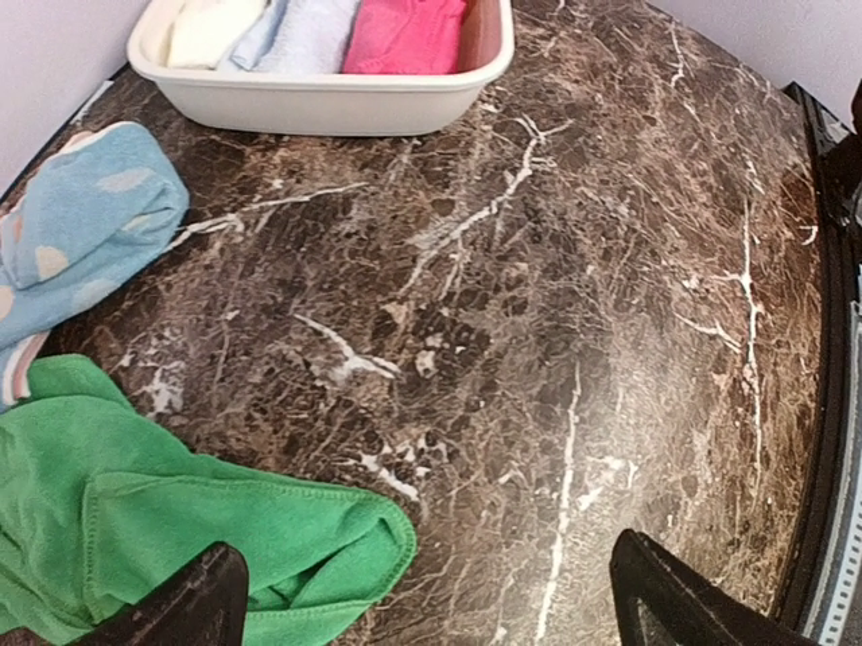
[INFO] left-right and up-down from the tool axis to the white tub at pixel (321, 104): left 66mm; up 107mm
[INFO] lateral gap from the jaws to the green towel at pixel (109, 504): left 157mm
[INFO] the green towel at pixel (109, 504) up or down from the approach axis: down
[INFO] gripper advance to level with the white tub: 236mm
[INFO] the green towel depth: 183mm
